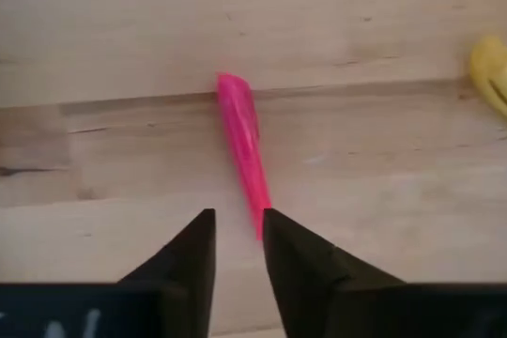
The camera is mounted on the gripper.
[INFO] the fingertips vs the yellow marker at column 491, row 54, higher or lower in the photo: lower
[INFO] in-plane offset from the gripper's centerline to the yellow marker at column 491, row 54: right by 0.116 m and up by 0.059 m
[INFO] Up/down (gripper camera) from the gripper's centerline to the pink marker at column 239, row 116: up
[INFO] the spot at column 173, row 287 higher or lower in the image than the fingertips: lower
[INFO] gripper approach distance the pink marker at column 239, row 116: 0.035 m
